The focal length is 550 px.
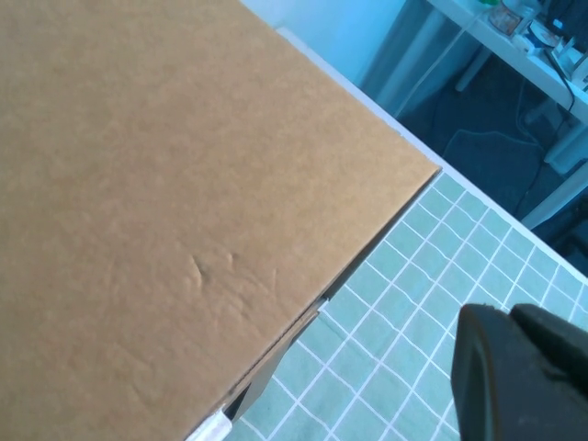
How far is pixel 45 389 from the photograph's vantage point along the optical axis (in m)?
0.155

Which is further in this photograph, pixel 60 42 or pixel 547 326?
pixel 60 42

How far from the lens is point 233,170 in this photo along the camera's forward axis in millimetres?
227

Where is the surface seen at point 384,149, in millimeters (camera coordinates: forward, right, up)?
(273, 47, 38)

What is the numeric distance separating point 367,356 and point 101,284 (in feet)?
1.297

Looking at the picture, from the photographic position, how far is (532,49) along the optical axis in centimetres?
110.1

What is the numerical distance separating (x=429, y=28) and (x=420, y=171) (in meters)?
1.083

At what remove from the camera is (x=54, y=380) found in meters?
0.157

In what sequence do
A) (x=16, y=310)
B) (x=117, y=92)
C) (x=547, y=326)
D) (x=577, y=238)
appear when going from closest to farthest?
(x=547, y=326) → (x=16, y=310) → (x=117, y=92) → (x=577, y=238)

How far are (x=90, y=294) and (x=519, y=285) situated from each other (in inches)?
23.85

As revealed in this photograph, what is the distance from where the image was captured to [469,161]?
1958 mm

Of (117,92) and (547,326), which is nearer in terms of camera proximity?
(547,326)

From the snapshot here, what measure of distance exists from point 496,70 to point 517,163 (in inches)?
21.82

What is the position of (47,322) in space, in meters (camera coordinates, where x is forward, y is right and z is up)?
(0.165, -0.071, -0.028)

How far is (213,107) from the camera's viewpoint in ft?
0.801

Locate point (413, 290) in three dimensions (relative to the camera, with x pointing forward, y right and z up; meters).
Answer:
(0.606, 0.136, -0.069)

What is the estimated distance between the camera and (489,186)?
1.914m

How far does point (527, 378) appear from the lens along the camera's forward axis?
0.249 ft

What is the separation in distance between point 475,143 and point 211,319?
6.579 feet

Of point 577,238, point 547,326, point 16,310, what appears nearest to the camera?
point 547,326

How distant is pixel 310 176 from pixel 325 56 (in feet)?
2.806

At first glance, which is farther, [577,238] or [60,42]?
[577,238]

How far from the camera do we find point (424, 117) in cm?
200.2
